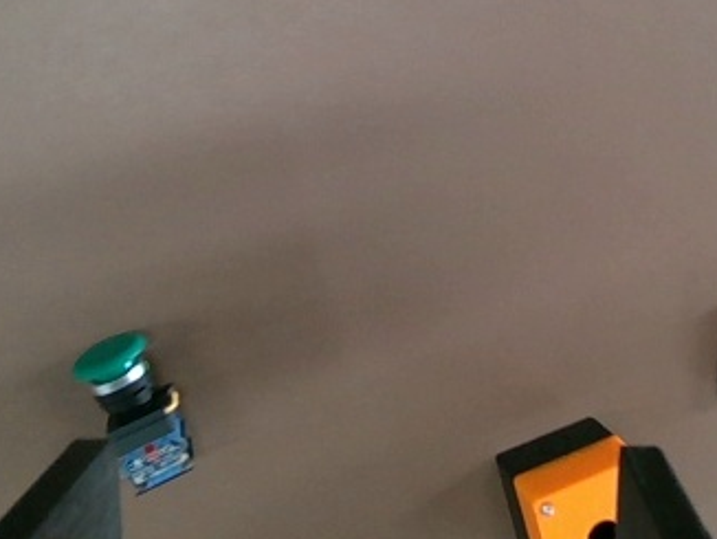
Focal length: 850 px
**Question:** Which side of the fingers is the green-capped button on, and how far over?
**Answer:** Left by 15.4 centimeters

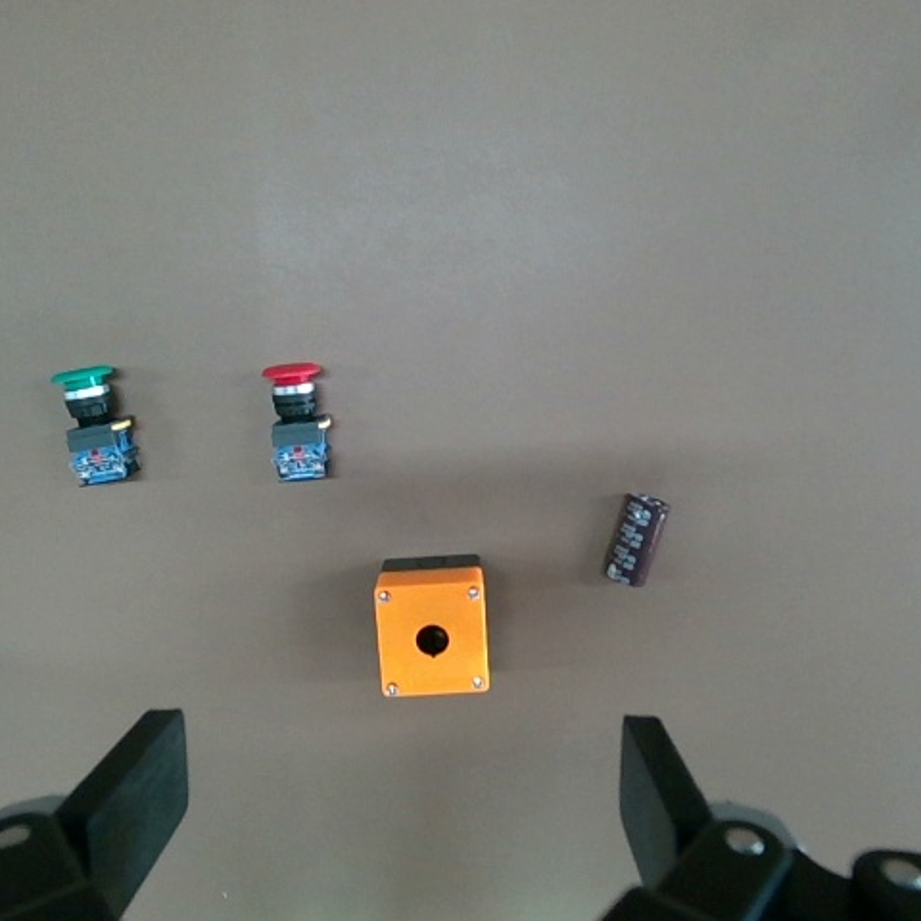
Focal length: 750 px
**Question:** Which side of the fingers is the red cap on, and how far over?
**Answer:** Left by 10.0 centimeters

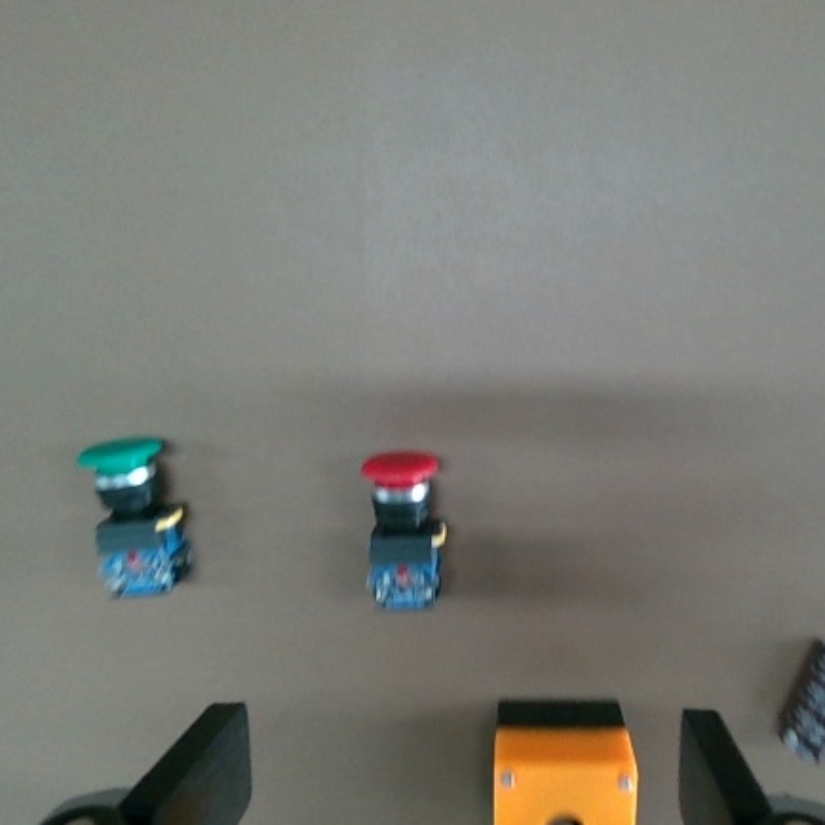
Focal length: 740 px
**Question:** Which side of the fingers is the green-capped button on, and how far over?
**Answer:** Left by 18.8 centimeters

